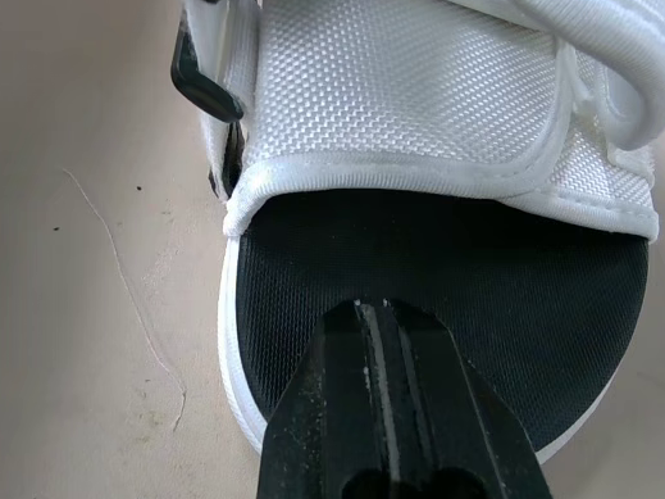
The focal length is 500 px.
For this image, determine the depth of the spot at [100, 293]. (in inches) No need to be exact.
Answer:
Estimated at 4 in.
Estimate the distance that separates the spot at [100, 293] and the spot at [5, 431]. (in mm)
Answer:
Somewhere around 33 mm.
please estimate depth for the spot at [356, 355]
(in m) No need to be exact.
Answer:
Depth: 0.07 m.
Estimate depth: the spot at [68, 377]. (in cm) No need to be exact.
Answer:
Looks like 10 cm.
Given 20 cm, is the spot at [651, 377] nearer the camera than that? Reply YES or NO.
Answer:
YES
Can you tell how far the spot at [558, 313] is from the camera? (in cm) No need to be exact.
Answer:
Close to 11 cm.
